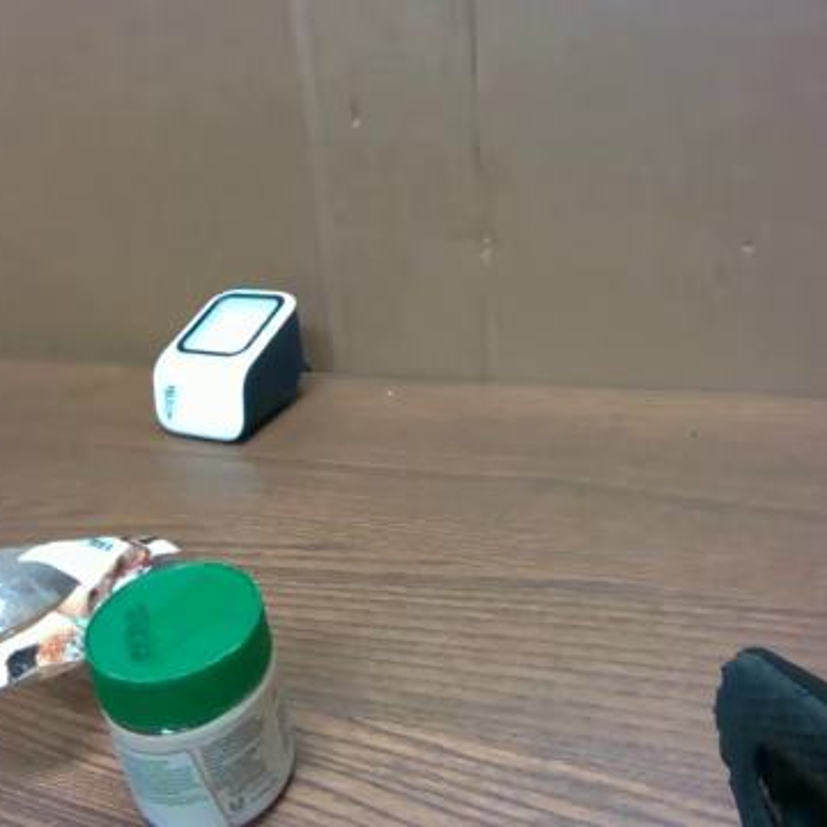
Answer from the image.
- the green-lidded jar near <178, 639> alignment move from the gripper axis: 6.6 centimetres to the left, 11.2 centimetres down
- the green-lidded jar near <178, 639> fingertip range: 18.7 centimetres
